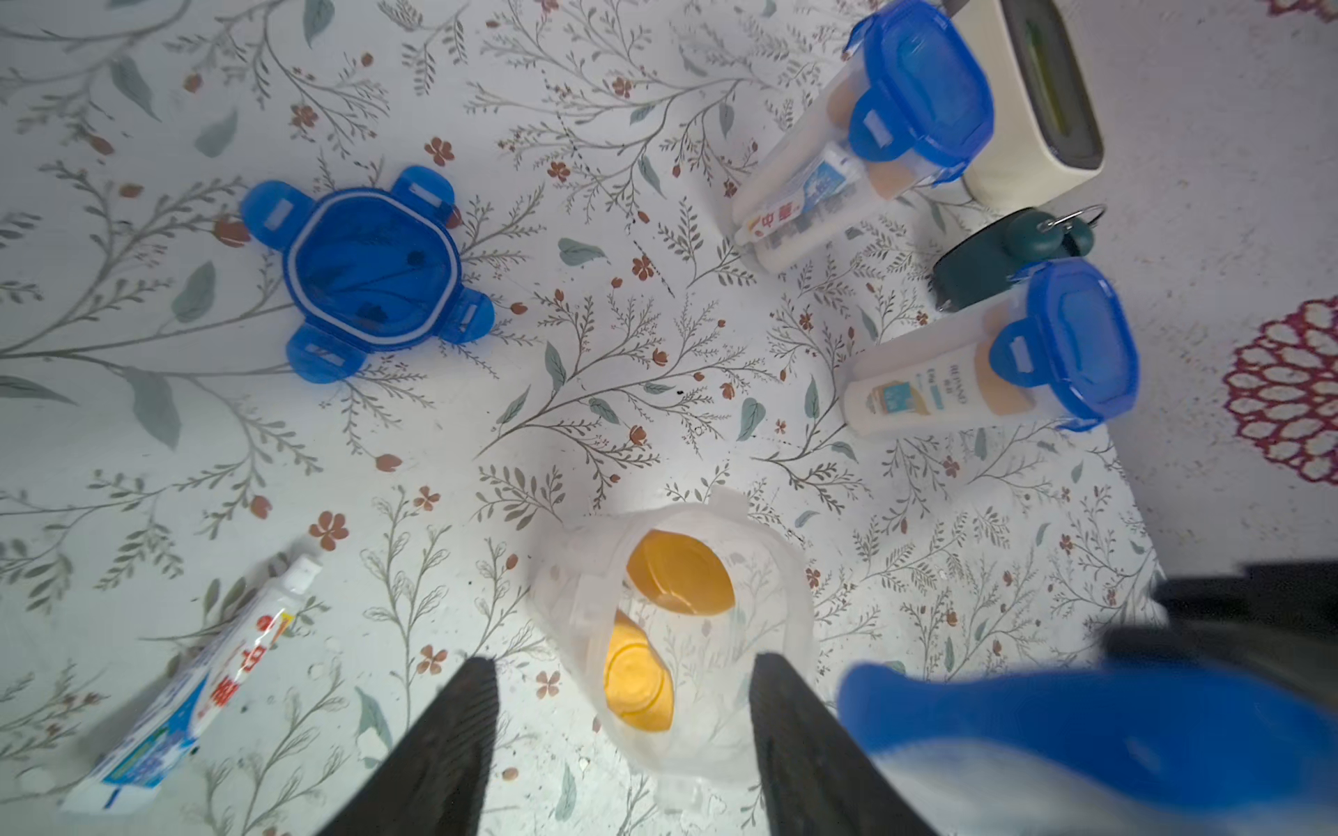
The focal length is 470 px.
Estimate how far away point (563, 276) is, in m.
0.295
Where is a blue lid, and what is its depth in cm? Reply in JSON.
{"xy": [1070, 350], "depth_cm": 24.6}
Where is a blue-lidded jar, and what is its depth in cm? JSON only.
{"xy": [378, 291], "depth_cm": 25.3}
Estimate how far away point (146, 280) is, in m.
0.220
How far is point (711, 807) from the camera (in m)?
0.274
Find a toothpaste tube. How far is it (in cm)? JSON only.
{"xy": [118, 788], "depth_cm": 18.4}
